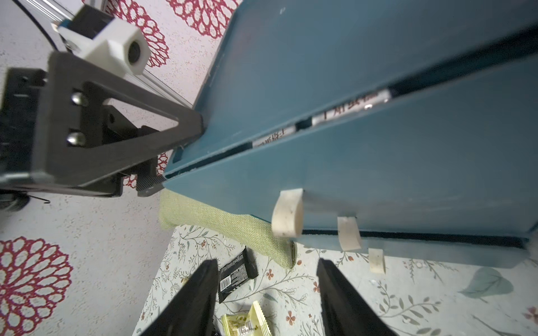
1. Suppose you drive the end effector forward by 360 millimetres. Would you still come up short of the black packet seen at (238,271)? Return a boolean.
false
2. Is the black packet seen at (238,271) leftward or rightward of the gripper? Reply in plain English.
My answer: left.
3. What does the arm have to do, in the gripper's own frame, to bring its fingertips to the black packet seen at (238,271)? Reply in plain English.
It's 52 millimetres left, 218 millimetres down and 156 millimetres forward.
